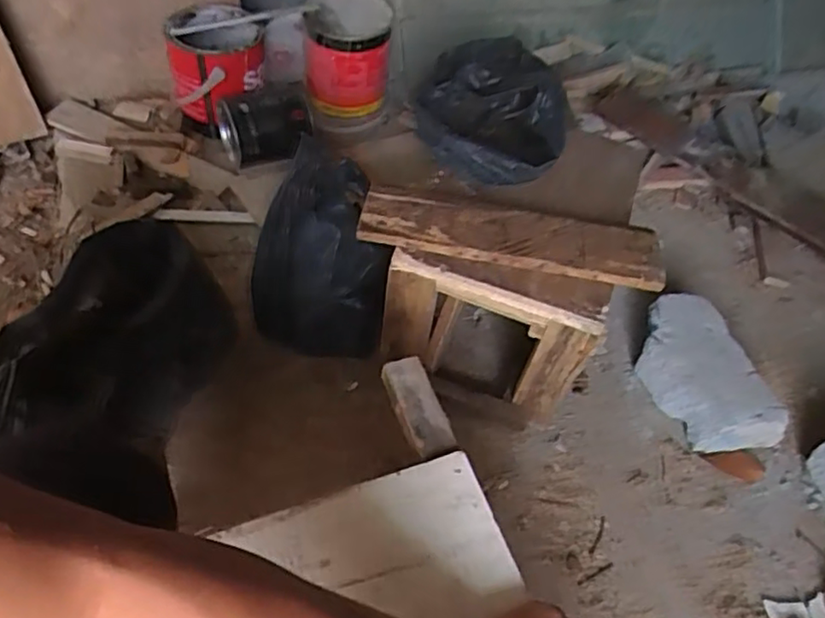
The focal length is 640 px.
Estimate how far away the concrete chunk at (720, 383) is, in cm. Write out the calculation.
Opposite edges: (661, 295), (768, 447)
Real size ≈ 24.2 cm
Size in pixels = √((768 - 661)² + (447 - 295)²) = 186 px
Distance = focal length · real size / size in pixels = 640 · 24.2 / 186 = 83.3 cm
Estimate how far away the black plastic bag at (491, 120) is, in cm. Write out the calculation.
Opposite edges: (414, 110), (568, 110)
Real size ≈ 18.5 cm
Size in pixels = 568 - 414 = 154 px
Distance = focal length · real size / size in pixels = 640 · 18.5 / 154 = 76.9 cm
